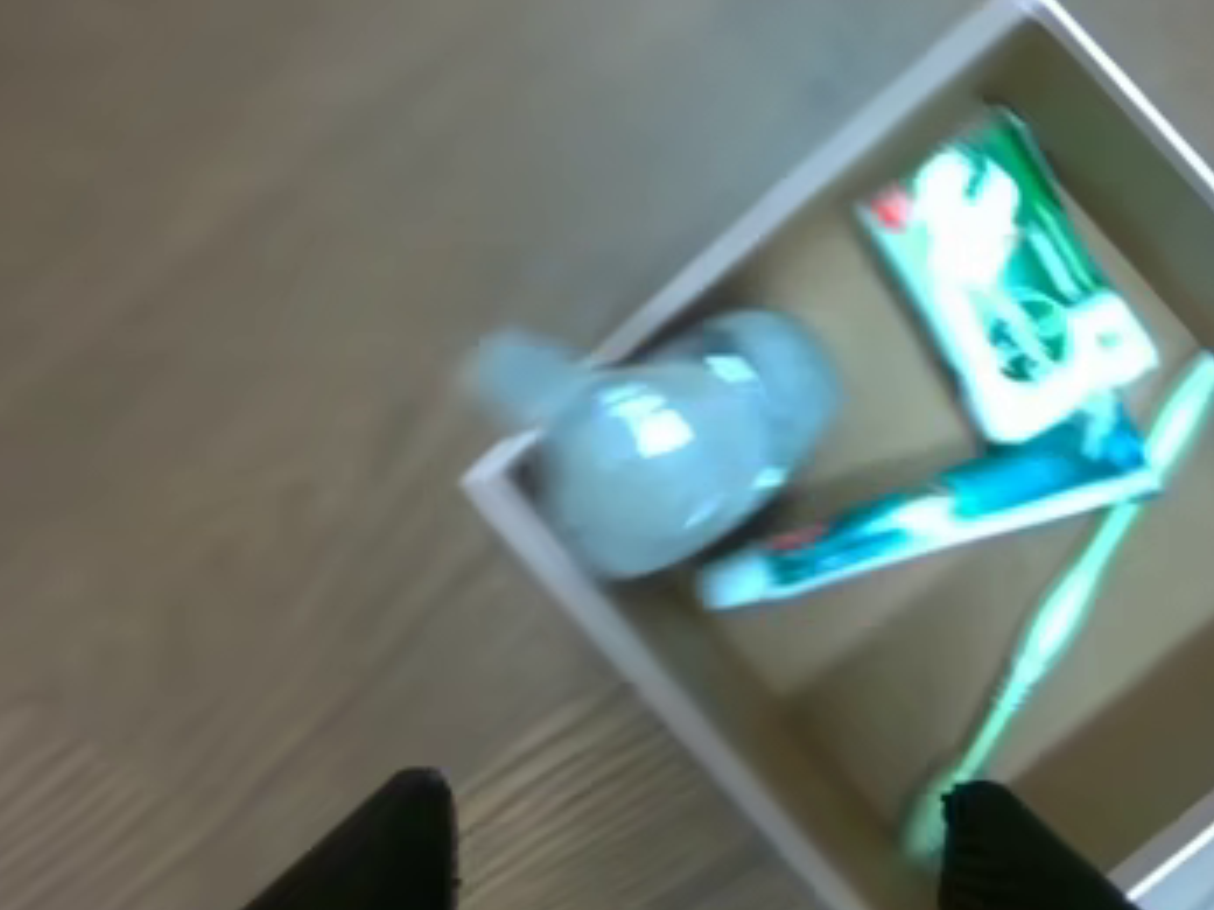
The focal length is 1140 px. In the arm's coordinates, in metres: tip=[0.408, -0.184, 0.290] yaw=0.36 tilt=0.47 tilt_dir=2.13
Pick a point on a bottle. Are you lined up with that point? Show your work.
Bottle: at (683, 432)
Spot straight below the gripper: (788, 521)
Error right in the image: about -0.016 m
Error up in the image: about 0.032 m
Image right, in the arm's axes = (cos(yaw), sin(yaw)) = (cos(0.36), sin(0.36)) = (0.936, 0.352)
Image up, in the arm's axes = (-sin(yaw), cos(yaw)) = (-0.352, 0.936)
Move = error right * image right + error up * image up = -0.016 * (0.936, 0.352) + 0.032 * (-0.352, 0.936) = (-0.026, 0.024) m
Goal = tip + move = (0.408, -0.184) + (-0.026, 0.024) = (0.382, -0.160) m
Length of the move = sqrt((-0.026)^2 + 0.024^2) = 0.035 m
Lined up (within 0.02 m)? 0.035 >= 0.02, so no
